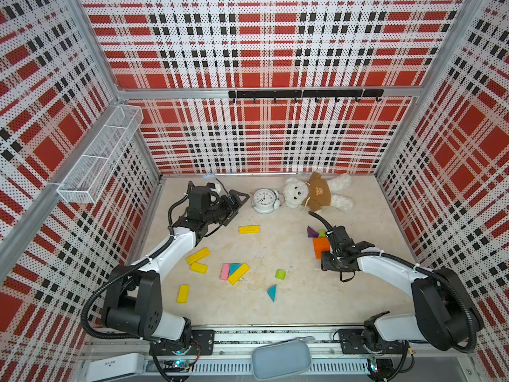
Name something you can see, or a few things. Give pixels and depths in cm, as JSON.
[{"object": "purple triangle block", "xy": [311, 233], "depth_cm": 99.7}, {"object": "white wire basket shelf", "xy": [84, 182], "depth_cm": 69.5}, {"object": "black hook rail", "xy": [358, 94], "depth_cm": 90.6}, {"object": "grey pouch", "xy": [272, 360], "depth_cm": 69.2}, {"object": "white box device", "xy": [108, 367], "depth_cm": 65.1}, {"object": "yellow block", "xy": [183, 291], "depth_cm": 85.0}]
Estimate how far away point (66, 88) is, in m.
0.696
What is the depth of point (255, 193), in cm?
108.8
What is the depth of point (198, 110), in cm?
99.5
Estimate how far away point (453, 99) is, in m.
0.796
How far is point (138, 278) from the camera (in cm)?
46.6
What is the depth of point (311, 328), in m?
0.783
